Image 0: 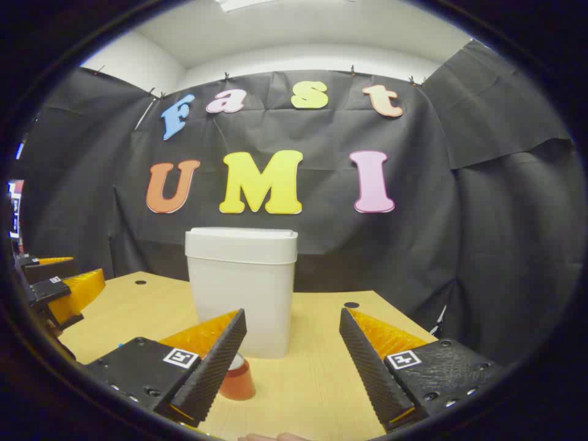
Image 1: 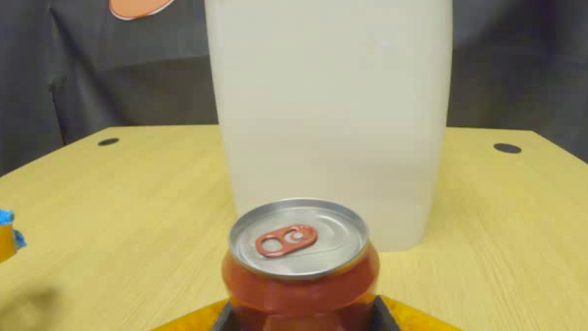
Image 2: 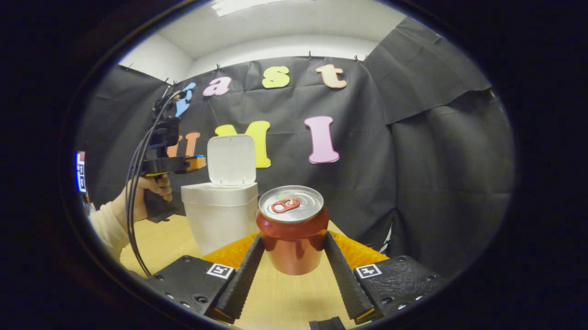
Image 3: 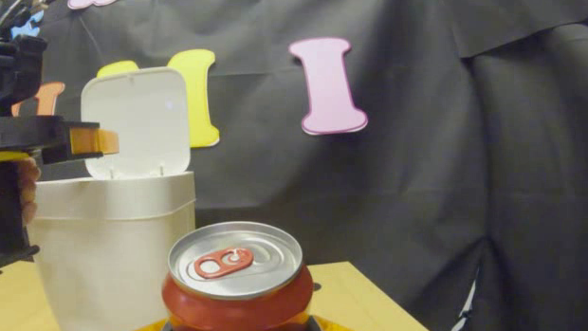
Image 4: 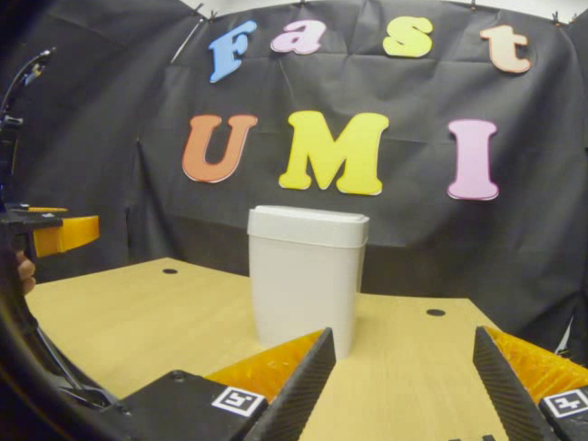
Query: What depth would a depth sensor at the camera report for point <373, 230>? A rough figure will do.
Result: Approximately 89 cm.
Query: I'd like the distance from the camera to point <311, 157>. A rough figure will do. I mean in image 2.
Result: Approximately 78 cm.
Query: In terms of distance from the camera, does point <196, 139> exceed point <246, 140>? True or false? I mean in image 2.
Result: True.
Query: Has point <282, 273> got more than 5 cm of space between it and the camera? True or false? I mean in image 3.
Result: True.
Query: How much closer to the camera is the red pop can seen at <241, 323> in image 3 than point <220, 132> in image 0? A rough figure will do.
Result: 76 cm.
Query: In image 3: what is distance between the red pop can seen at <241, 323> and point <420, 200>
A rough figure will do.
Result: Approximately 75 cm.
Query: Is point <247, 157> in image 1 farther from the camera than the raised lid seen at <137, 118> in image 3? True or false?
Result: False.
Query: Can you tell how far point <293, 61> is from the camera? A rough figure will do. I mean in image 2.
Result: Approximately 85 cm.
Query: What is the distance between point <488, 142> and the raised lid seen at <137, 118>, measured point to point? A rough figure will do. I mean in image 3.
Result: Approximately 83 cm.
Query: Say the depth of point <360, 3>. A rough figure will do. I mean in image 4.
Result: Approximately 93 cm.
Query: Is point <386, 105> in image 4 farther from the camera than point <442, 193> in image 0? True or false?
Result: True.
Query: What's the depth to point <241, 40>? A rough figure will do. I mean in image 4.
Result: Approximately 113 cm.
